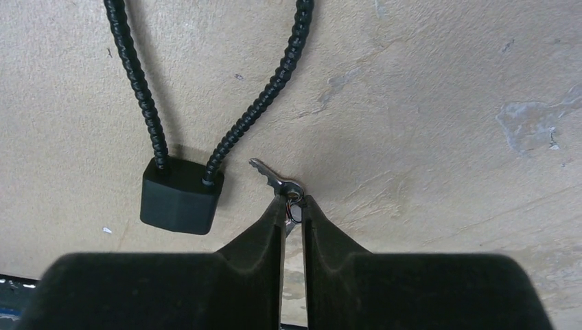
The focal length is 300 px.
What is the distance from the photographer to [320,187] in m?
0.149

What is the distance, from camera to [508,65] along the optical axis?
103 mm

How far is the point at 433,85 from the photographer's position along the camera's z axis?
0.358 ft

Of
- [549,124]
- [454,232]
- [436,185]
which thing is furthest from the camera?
[454,232]

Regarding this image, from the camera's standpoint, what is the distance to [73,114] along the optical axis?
0.124 metres

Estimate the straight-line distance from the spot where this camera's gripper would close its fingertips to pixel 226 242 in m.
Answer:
0.063

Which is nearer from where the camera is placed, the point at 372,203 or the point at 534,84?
the point at 534,84

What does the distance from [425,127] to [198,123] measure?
9.4cm

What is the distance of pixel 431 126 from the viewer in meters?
0.122

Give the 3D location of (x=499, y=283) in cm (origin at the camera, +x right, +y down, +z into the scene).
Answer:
(2.2, 1.2, 3.2)

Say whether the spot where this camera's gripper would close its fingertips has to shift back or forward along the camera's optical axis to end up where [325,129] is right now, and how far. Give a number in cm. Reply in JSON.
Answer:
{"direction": "back", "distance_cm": 2.5}

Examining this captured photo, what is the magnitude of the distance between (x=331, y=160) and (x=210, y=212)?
2.39 inches

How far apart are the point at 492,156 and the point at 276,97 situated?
0.323 ft

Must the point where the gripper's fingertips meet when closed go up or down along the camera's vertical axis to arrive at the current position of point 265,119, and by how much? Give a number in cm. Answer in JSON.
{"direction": "up", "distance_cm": 3.6}

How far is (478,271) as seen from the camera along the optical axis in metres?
0.033

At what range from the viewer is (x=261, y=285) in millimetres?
55

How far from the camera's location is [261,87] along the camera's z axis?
11.3 centimetres

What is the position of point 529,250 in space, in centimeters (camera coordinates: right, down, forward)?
(14.3, 4.9, 18.0)

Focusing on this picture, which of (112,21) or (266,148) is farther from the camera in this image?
(266,148)

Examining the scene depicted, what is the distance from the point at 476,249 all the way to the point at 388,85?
0.131 metres

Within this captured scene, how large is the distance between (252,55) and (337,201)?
8.4cm

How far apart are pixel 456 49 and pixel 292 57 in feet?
0.183

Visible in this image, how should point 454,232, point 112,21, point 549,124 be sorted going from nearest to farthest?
point 112,21, point 549,124, point 454,232

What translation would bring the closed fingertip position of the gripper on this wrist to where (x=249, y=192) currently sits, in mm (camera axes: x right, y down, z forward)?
(-22, -4, 3)

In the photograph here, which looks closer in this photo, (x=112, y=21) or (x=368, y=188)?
(x=112, y=21)

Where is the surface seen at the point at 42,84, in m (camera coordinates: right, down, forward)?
(-0.099, -0.033, 0.115)

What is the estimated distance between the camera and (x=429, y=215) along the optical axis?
0.526ft
